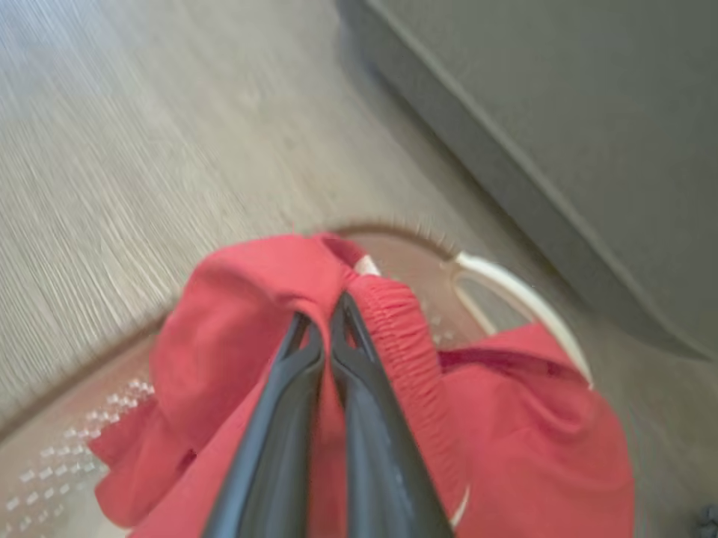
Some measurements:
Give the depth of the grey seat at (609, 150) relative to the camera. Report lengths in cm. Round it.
25 cm
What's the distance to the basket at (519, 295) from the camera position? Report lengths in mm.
193 mm
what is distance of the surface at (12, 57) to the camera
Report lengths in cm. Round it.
33 cm
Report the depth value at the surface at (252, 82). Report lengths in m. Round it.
0.40 m
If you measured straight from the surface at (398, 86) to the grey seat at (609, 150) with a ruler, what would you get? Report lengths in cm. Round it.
21 cm
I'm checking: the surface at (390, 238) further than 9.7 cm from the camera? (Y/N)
Y
